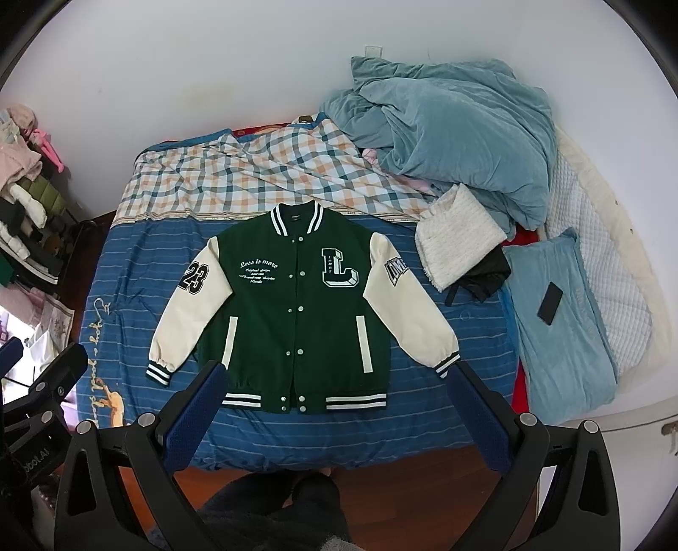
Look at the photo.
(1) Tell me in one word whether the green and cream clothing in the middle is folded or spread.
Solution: Spread
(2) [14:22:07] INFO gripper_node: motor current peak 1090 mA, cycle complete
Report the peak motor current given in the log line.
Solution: The peak motor current was 1090 mA.
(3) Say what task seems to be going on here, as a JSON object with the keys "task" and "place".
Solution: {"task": "handling or folding a garment that has been laid out flat", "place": "on a bed"}
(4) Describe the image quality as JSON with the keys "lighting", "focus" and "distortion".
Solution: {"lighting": "bright and fairly even indoor light", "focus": "mostly sharp", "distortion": "wide-angle, with dark curved corners"}
(5) The jacket @ (297, 297) — depth? Give it in millimetres. Roughly is fine.
Solution: Its depth is about 735 millimetres.
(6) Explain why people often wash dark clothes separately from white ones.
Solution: Dye from dark clothes can run in the wash and stain the white ones.
(7) At what distance from the camera does the surface at (514, 298) appear? Give it in millimetres. Roughly is fine.
Solution: The surface at (514, 298) sits about 788 millimetres away.
(8) Measure the surface at (278, 188) to the surface at (268, 174), straight line. Give it in millimetres. Roughly is fine.
Solution: 86 millimetres or so.
